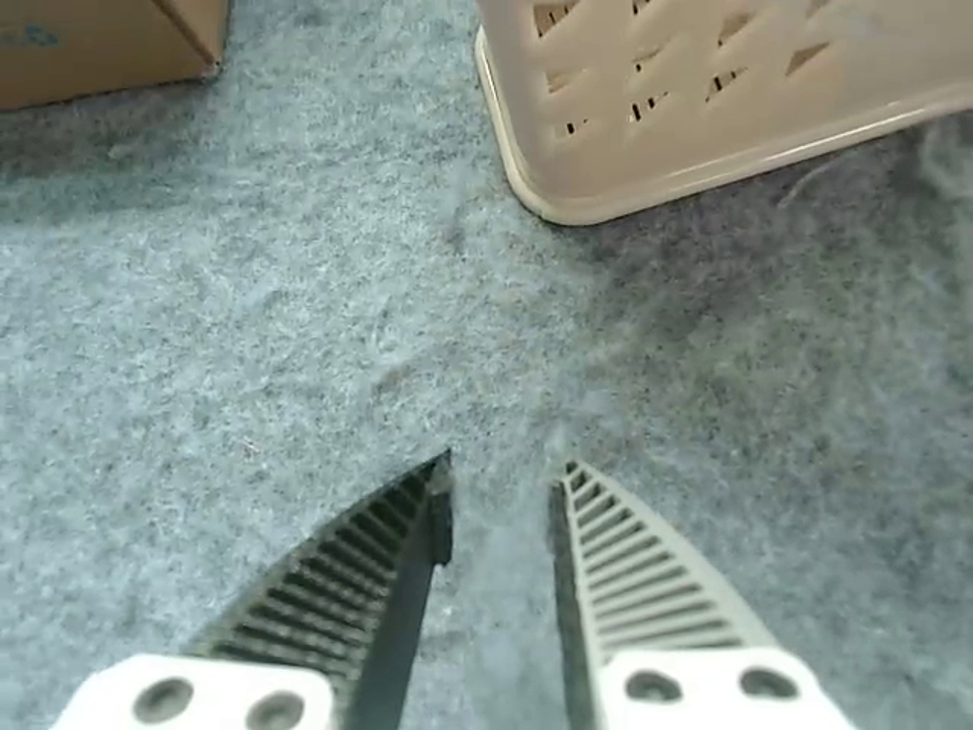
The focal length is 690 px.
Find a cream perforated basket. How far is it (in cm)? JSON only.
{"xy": [630, 105], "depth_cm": 13.3}
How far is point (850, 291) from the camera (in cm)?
15.1
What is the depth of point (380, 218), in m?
0.181
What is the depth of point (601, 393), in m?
0.156
